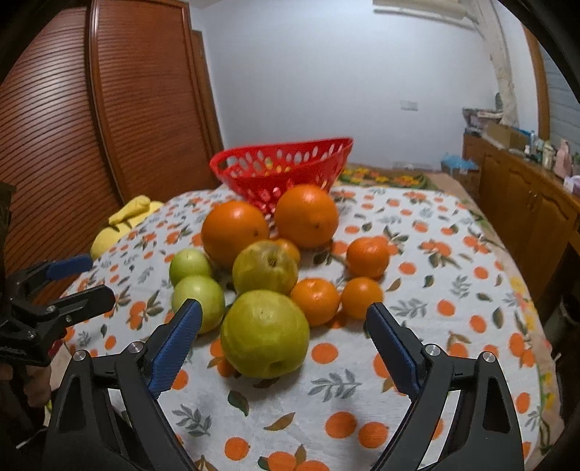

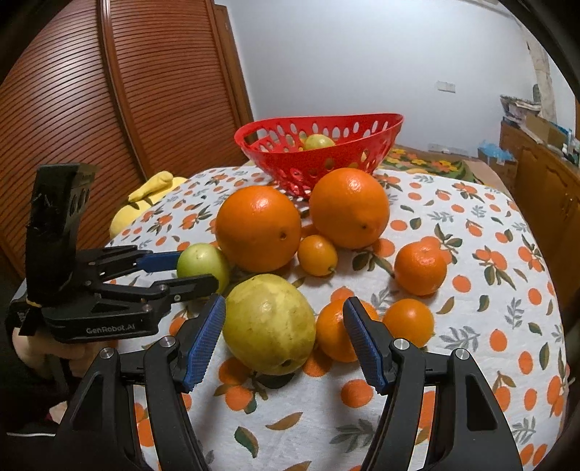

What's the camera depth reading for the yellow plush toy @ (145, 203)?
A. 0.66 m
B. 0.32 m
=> A
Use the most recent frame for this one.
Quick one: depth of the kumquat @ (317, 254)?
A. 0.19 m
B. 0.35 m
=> A
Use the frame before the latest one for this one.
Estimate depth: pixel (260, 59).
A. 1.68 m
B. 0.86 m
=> A
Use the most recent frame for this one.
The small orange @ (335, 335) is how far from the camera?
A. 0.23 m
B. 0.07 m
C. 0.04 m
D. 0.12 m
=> D
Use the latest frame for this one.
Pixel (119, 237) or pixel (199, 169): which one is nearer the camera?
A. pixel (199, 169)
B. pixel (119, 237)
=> B
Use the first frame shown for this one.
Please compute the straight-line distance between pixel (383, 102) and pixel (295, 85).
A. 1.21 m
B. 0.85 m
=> B
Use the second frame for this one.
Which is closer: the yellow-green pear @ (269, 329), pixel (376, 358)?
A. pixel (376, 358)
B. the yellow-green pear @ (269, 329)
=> A
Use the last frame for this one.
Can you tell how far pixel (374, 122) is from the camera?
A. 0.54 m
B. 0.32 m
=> B
